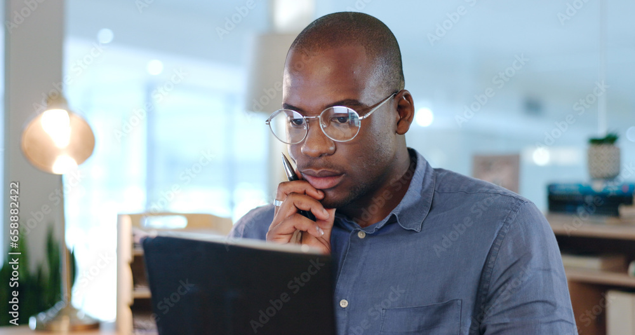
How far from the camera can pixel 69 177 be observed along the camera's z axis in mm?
3713

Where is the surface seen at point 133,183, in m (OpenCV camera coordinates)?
(-1.55, 0.13, 4.39)

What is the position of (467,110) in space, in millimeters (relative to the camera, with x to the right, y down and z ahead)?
(1196, -457, 4172)

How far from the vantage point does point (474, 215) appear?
1.16 meters

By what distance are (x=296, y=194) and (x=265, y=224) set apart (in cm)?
29

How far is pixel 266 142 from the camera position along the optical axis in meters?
5.05

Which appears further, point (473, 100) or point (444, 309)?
point (473, 100)

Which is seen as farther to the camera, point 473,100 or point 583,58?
point 473,100

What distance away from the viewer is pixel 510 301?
1.02m

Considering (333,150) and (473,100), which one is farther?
(473,100)

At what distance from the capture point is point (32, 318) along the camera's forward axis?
6.05 feet

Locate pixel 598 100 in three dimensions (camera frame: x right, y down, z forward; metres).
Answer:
(1.82, -0.43, 3.38)

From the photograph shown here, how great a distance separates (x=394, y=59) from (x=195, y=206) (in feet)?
12.3

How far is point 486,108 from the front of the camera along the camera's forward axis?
13.4 ft

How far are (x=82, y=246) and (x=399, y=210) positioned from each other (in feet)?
10.9

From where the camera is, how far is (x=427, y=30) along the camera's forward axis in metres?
4.31

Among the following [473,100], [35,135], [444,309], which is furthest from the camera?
[473,100]

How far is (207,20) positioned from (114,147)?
139cm

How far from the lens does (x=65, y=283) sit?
1871 millimetres

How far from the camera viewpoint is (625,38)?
10.6 feet

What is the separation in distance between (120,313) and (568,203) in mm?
2096

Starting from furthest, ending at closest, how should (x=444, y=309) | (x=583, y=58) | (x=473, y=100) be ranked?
1. (x=473, y=100)
2. (x=583, y=58)
3. (x=444, y=309)

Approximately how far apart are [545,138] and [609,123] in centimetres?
45
